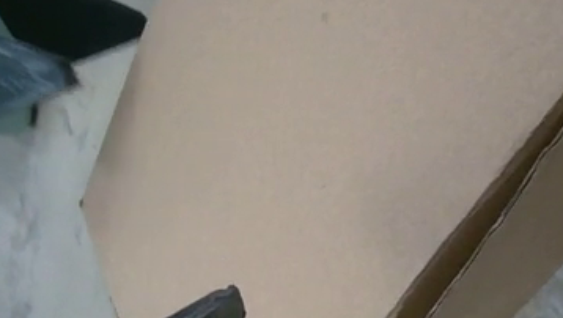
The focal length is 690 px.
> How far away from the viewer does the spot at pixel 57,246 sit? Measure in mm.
613 mm
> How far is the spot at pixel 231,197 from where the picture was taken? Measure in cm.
24.2 cm
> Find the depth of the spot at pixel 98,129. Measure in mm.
537 mm
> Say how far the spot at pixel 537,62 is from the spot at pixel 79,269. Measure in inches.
19.2 in
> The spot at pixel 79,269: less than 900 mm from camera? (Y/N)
Y
